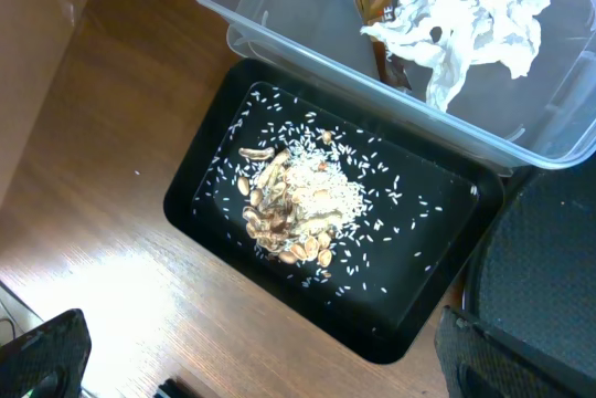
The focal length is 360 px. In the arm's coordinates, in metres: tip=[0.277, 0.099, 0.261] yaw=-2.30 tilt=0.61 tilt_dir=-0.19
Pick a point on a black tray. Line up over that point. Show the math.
Black tray: pixel (373, 318)
Going straight down, the gripper lands at: (357, 250)
Gap right in the picture ~ 0.015 m
Gap up in the picture ~ -0.065 m
Picture right, in the arm's axes = (cos(yaw), sin(yaw)) = (cos(-2.30), sin(-2.30)) = (-0.666, -0.746)
Picture up, in the arm's axes = (-sin(yaw), cos(yaw)) = (0.746, -0.666)
Move = gap right * picture right + gap up * picture up = 0.015 * (-0.666, -0.746) + (-0.065) * (0.746, -0.666) = (-0.058, 0.032) m
Goal = tip + move = (0.277, 0.099) + (-0.058, 0.032) = (0.219, 0.131) m
Length of the move = sqrt((-0.058)**2 + 0.032**2) = 0.066 m
Lined up already (within 0.02 m)? 0.066 >= 0.02, so no
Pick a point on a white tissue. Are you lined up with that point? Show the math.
White tissue: pixel (489, 28)
Going straight down, the gripper lands at: (357, 250)
Gap right in the picture ~ 0.107 m
Gap up in the picture ~ 0.182 m
Picture right, in the arm's axes = (cos(yaw), sin(yaw)) = (cos(-2.30), sin(-2.30)) = (-0.666, -0.746)
Picture up, in the arm's axes = (-sin(yaw), cos(yaw)) = (0.746, -0.666)
Move = gap right * picture right + gap up * picture up = 0.107 * (-0.666, -0.746) + 0.182 * (0.746, -0.666) = (0.065, -0.201) m
Goal = tip + move = (0.277, 0.099) + (0.065, -0.201) = (0.342, -0.102) m
Length of the move = sqrt(0.065**2 + (-0.201)**2) = 0.211 m
Lined up (within 0.02 m)? 0.211 >= 0.02, so no
